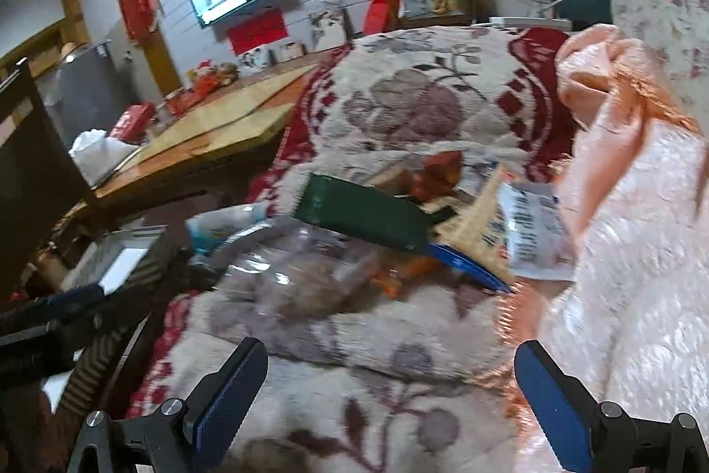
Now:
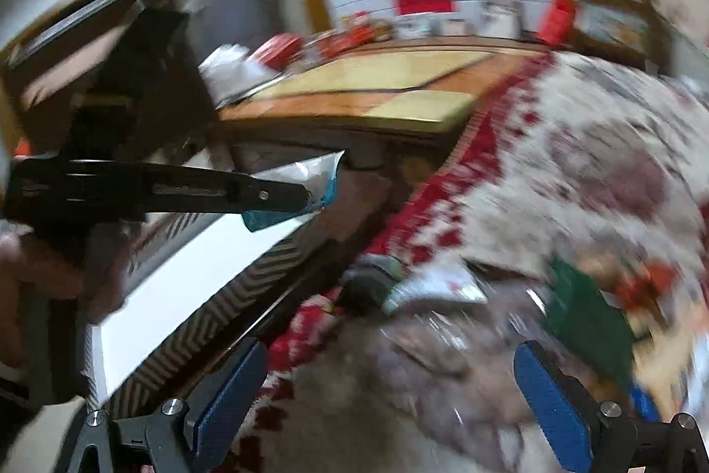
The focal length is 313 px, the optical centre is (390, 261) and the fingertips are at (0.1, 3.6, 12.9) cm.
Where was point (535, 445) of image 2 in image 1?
[348, 327]
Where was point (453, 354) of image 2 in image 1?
[260, 278]
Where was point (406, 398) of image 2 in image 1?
[238, 327]
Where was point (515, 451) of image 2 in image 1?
[330, 338]
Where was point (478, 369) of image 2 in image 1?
[278, 280]
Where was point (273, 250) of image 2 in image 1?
[138, 267]
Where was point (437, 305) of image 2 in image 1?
[239, 247]
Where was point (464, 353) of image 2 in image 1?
[265, 273]
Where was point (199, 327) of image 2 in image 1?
[98, 347]
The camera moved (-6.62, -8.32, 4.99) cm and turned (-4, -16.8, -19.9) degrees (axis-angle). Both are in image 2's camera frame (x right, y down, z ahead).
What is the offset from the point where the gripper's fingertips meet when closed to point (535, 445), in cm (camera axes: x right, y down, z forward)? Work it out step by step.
Same point in image 1: (348, 327)
Lens distortion: too large to triangulate
Depth ≈ 14.6 cm
Right of the camera ≈ 8.5 cm
Down from the camera ≈ 10.9 cm
Offset = (right, down, depth) - fingertips = (8.5, 10.9, 14.6) - (0.1, 3.6, 12.9) = (8.4, 7.3, 1.7) cm
Would the fingertips close on that exact spot? no
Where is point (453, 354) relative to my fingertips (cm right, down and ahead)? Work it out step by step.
Same point in image 1: (260, 278)
Lens distortion: small
Corrected for the turn = (260, 278) rotated by (4, 16.8, 19.9) degrees = (362, 229)
Shift in y = 229 - 354 = -125 px
Pixels from centre = 229 - 261 = -32 px
Depth = (focal length · move down - pixels from centre · move ahead) / shift = (313 · (-8.32) - (-32) · 4.99) / (-125) = (-2604.16 - (-159.68)) / (-125) = -2444.48 / (-125) = 19.6 cm
Right of the camera ≈ 4.1 cm
Down from the camera ≈ 6.1 cm
Offset = (right, down, depth) - fingertips = (4.1, 6.1, 19.6) - (0.1, 3.6, 12.9) = (4.0, 2.5, 6.7) cm
Would the fingertips close on that exact spot? no
